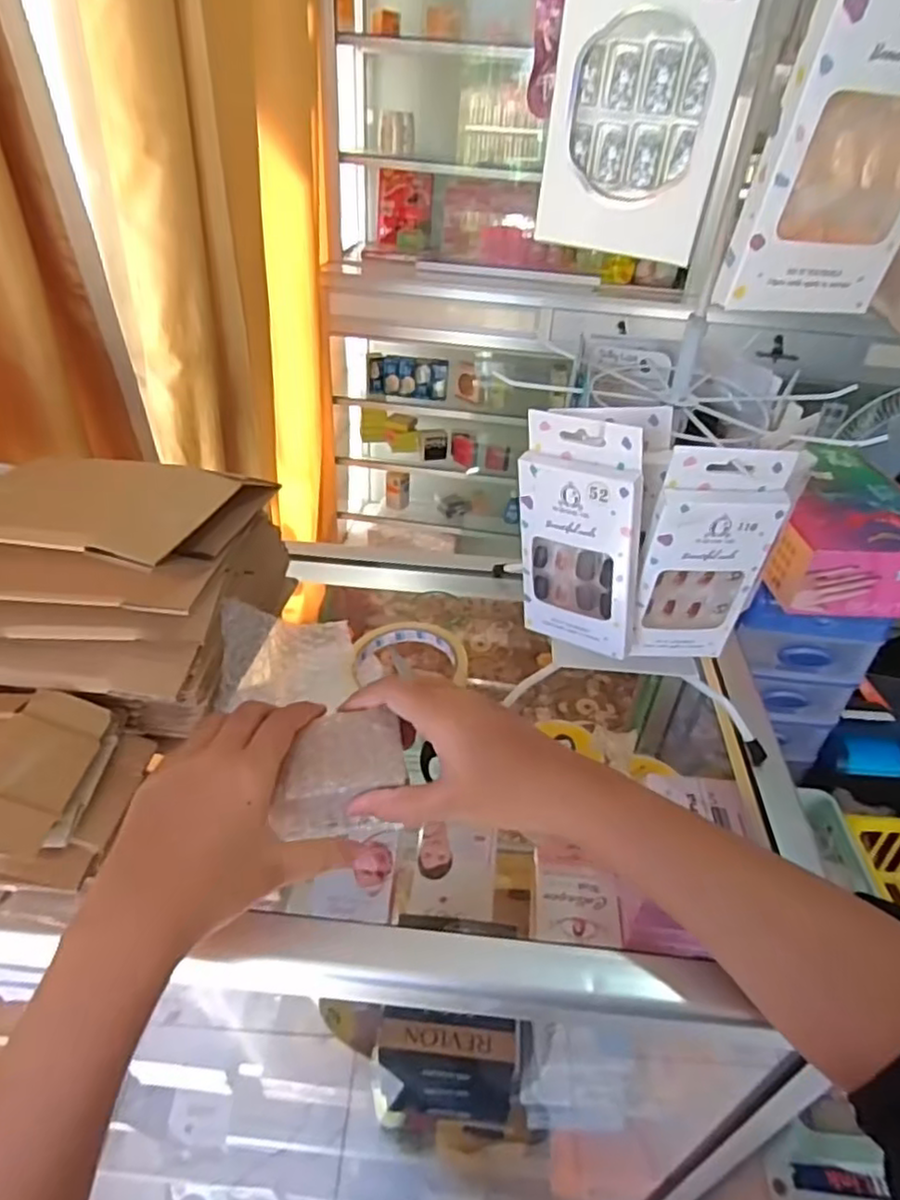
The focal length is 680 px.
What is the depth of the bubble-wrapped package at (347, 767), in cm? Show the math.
Opposite edges: (278, 780), (408, 780)
Actual span ~ 7.8 cm
Span in the image = 408 - 278 = 130 px
Depth = focal length * actual span / span in the image = 680 * 7.8 / 130 = 40.8 cm
